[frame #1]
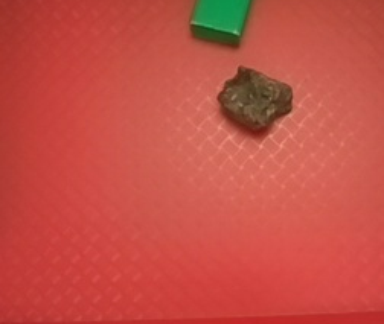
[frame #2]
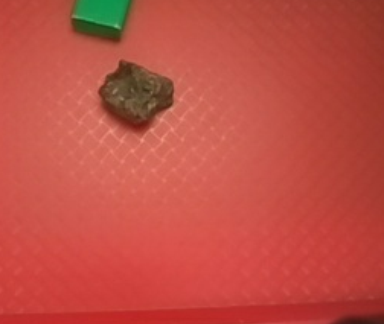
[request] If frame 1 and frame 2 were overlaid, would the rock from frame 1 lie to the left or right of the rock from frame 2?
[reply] right
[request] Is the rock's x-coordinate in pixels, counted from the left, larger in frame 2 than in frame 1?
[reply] no
